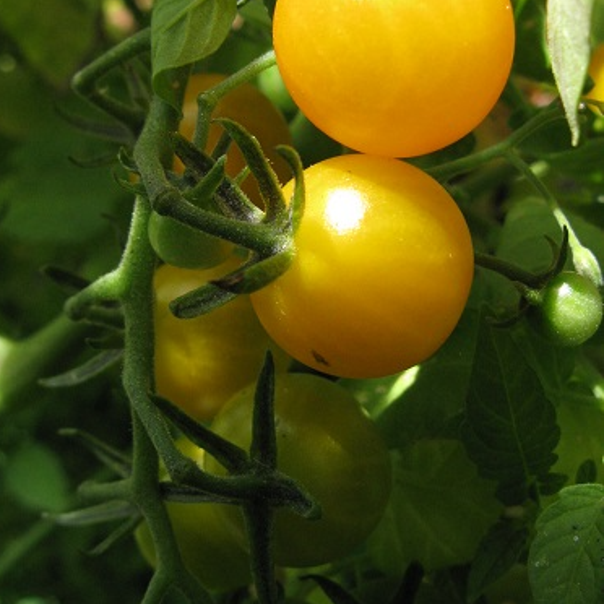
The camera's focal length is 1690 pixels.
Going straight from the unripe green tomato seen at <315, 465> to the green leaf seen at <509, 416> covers 0.9 in.
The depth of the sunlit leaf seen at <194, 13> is 6.9 in.
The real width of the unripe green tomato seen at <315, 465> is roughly 0.8 in.
